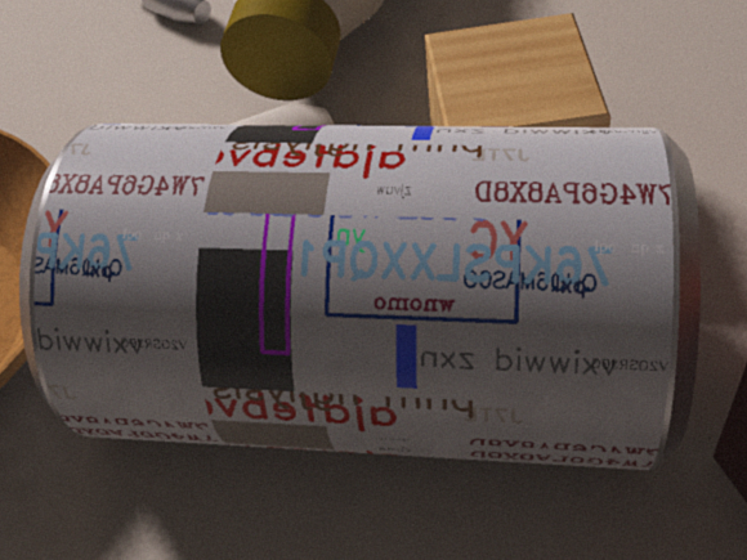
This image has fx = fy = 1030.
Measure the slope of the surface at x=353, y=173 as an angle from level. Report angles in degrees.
2°.
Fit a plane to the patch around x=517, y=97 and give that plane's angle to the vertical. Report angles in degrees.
90°.
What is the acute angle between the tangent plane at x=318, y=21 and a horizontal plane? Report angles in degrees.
53°.
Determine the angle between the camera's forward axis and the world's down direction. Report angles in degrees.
37°.
